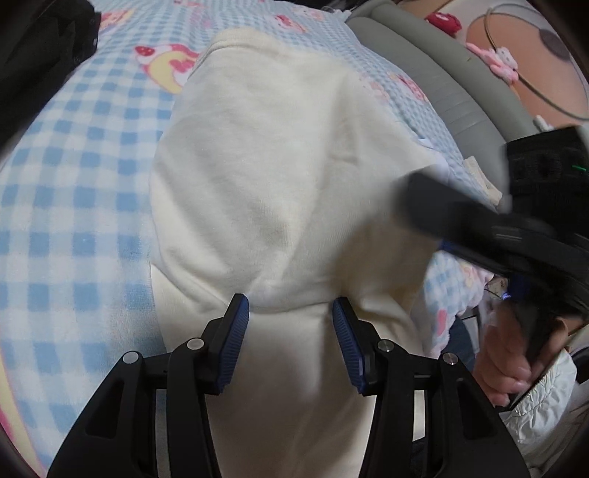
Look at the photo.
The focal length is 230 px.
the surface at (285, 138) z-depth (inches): 4.3
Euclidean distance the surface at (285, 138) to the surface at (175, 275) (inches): 3.5
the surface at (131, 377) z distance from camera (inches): 2.0
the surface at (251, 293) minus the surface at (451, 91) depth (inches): -18.6
